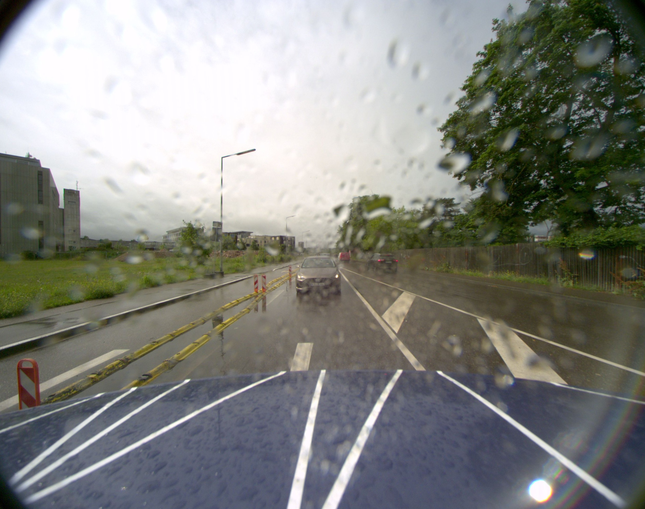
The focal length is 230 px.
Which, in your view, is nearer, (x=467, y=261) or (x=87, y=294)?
(x=87, y=294)

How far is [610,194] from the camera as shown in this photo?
16948 millimetres

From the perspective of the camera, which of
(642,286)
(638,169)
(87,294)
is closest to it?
(87,294)

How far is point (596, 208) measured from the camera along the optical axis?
17.7m

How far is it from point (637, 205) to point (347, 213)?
138ft

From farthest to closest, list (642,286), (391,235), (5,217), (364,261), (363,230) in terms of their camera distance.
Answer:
1. (5,217)
2. (364,261)
3. (363,230)
4. (391,235)
5. (642,286)

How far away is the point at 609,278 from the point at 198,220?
101 feet

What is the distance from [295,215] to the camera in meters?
42.2

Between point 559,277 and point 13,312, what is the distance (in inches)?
744

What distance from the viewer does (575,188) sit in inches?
617

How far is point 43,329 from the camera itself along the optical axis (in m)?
4.98

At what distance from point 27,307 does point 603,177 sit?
27.0m

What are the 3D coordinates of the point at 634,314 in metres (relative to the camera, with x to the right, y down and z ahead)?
(8.74, 1.62, 6.37)

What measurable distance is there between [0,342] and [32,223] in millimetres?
85174

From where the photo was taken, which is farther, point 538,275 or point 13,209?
point 13,209

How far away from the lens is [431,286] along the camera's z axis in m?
11.7

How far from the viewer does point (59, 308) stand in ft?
21.2

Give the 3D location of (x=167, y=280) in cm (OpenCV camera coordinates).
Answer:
(-778, 119, 1124)

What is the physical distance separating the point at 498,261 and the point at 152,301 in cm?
1768

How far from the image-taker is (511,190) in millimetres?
19840

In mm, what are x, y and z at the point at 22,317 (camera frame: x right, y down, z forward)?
(-7287, 1455, 5473)

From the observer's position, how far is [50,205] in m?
58.5

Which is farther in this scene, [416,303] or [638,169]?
[638,169]
